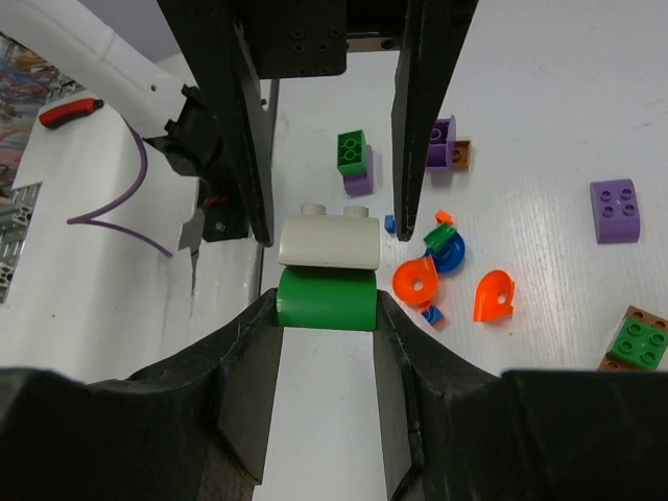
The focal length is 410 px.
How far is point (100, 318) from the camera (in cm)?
60.4
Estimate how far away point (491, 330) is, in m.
0.390
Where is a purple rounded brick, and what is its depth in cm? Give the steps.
Position in the image: (613, 197)
Opposite edges: (611, 180), (620, 242)
Size in pixels = sqrt((620 - 611)^2 + (242 - 180)^2) = 63 px
True size: about 5.9 cm
Depth = focal length * true size / size in pixels = 410 * 5.9 / 63 = 38.4 cm
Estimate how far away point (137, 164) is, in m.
0.702
